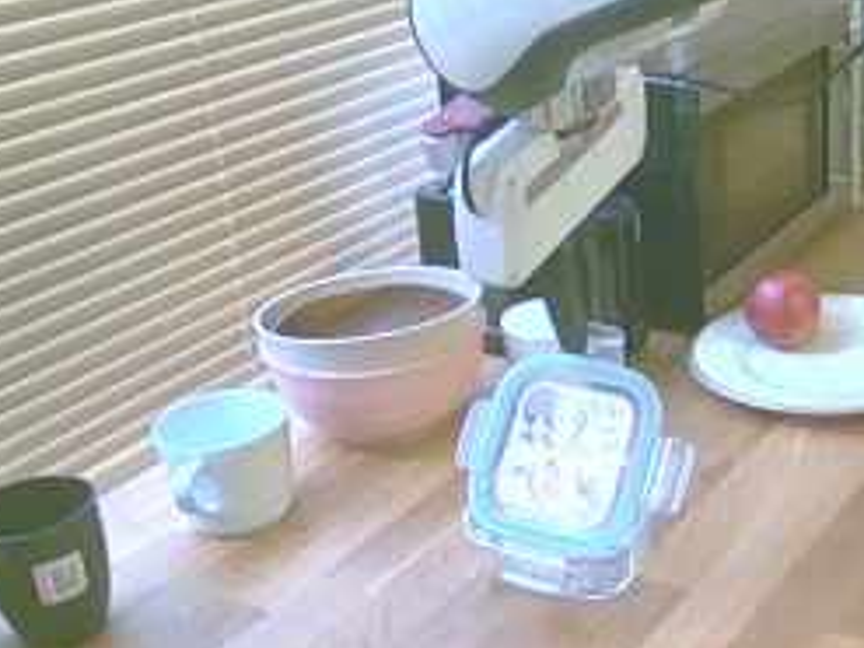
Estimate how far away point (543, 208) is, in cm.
82.5
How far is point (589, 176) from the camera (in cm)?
87.2
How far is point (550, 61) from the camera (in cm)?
64.1
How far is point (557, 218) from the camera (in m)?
0.843
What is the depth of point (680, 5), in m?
0.581
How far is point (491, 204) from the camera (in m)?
0.782
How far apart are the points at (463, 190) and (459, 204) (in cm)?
1.6
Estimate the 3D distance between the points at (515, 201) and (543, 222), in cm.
3.8
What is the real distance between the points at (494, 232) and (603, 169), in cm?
12.8
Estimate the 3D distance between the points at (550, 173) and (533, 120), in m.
0.038
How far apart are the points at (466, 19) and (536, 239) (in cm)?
19.5
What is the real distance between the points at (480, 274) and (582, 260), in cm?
10.8
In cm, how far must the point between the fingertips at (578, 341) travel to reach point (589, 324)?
2.1
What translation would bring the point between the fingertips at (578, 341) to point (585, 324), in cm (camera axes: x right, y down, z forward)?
0.5, -1.1, -2.1
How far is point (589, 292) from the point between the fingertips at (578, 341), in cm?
4.0
